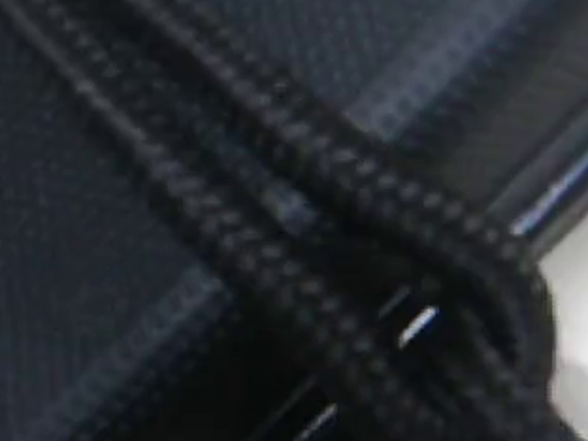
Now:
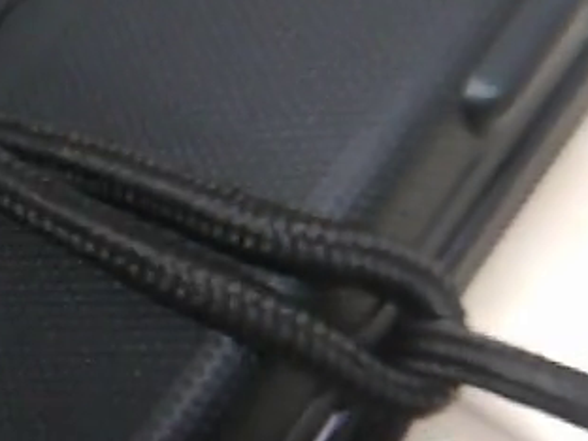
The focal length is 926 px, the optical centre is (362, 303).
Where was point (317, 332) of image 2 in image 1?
moved
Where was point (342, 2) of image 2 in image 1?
out of view
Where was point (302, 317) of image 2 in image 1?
moved
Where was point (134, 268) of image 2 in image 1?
moved
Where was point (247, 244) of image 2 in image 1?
moved
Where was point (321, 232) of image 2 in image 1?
moved
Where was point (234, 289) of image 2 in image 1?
moved
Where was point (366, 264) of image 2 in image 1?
moved
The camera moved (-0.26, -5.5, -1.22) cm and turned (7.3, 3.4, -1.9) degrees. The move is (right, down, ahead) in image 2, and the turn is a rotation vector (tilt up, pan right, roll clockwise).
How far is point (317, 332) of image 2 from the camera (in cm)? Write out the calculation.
Same point in image 1: it moved, so can't triangulate
Estimated depth ≈ 11.9 cm
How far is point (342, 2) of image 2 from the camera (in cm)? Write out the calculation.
Same point in image 1: out of view, so can't triangulate
Estimated depth ≈ 13.7 cm
